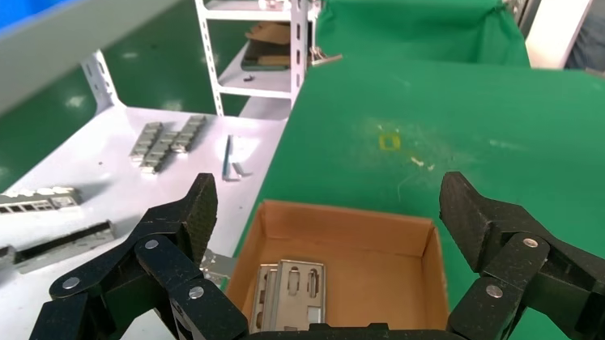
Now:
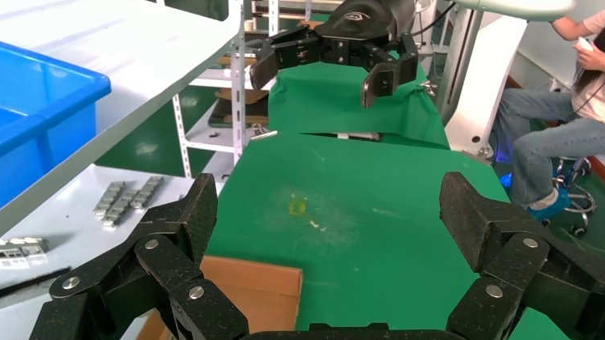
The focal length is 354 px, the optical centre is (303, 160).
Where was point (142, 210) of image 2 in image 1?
[186, 153]
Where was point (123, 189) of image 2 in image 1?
[161, 131]
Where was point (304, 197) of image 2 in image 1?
[396, 129]
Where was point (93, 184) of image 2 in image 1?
[125, 126]
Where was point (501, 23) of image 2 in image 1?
out of view
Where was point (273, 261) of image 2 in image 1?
[374, 209]
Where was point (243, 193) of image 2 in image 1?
[315, 126]
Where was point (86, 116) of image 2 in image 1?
out of view
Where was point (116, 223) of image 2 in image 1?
[157, 169]
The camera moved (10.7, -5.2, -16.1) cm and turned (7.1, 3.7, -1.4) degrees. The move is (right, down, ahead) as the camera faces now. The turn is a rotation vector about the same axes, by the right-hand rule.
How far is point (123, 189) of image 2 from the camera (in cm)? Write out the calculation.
Same point in image 1: (161, 131)
Lens distortion: small
Without the rotation = (161, 131) rotated by (-7.1, -3.7, 1.4) degrees = (134, 171)
Shift in y = 171 - 189 = -18 px
Pixels from centre = 171 - 160 = 11 px
Depth = (focal length × move down - pixels from centre × move ahead) / shift = (354 × (-5.2) - 11 × (-16.1)) / (-18) = (-1840.8 - (-177.1)) / (-18) = -1663.7 / (-18) = 92.4 cm
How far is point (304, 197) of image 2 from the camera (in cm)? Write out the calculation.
Same point in image 1: (396, 129)
Lens distortion: small
Without the rotation = (396, 129) rotated by (-7.1, -3.7, 1.4) degrees = (372, 175)
Shift in x = 372 - 304 = 68 px
Pixels from centre = 372 - 303 = 69 px
Depth = (focal length × move right - pixels from centre × move ahead) / shift = (354 × 10.7 - 69 × (-16.1)) / 68 = (3787.8 - (-1110.9)) / 68 = 4898.7 / 68 = 72.0 cm
